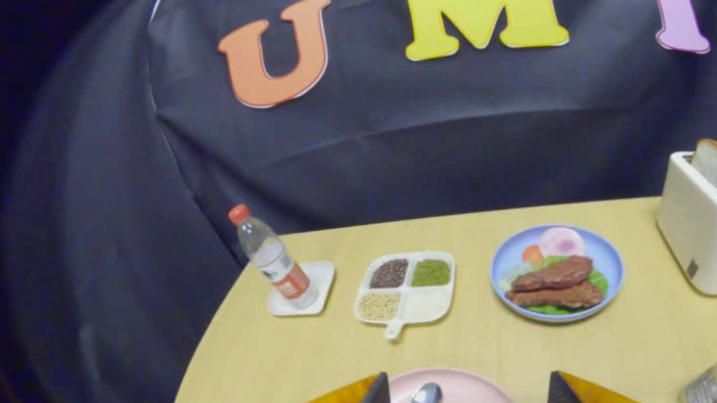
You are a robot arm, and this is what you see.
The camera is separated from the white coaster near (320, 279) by 570 millimetres.
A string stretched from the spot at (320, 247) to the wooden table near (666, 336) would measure 671 millimetres.
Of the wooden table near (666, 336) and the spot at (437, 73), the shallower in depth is the wooden table near (666, 336).
